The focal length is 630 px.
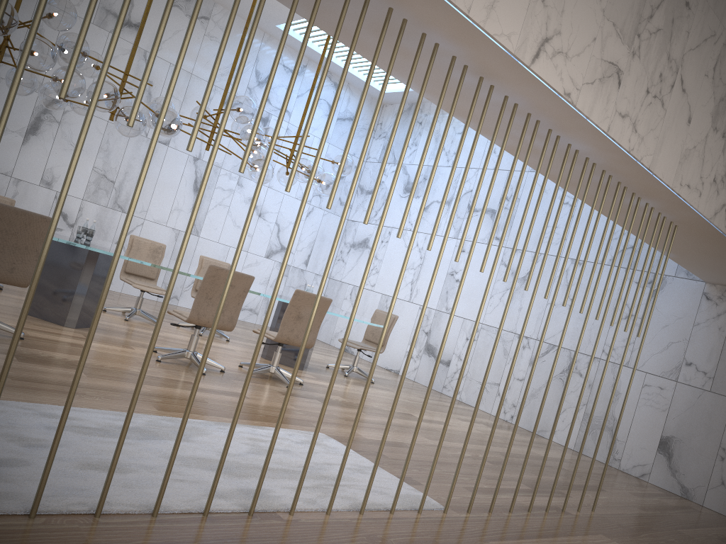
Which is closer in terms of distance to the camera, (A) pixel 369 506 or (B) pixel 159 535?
(B) pixel 159 535

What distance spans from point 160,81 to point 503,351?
22.3 ft

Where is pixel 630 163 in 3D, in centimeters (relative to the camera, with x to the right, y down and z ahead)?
(179, -72, 421)

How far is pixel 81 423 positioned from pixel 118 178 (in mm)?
7184

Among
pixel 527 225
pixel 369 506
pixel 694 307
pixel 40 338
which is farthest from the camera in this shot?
pixel 527 225

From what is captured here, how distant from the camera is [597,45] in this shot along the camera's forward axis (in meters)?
3.57

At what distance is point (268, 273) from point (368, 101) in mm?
4033

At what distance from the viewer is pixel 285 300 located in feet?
22.0

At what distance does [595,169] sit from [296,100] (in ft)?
26.2

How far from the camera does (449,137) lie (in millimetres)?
11325

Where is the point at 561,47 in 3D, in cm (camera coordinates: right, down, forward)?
(106, -120, 337)

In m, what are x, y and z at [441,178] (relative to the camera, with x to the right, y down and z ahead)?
(1.40, -1.66, 11.21)

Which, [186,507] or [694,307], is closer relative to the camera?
[186,507]

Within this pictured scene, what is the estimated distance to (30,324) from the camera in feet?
18.4

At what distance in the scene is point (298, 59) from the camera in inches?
105

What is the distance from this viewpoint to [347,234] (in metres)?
12.8

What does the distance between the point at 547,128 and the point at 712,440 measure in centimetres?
502

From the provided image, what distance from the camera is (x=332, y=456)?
168 inches

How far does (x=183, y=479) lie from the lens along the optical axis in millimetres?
3056

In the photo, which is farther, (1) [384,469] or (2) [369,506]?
(1) [384,469]

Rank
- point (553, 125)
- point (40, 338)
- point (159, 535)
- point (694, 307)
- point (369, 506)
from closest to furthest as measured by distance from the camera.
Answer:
point (159, 535) → point (369, 506) → point (553, 125) → point (40, 338) → point (694, 307)

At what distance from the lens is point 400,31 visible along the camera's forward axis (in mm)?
2994

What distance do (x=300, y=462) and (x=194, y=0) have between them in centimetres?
862
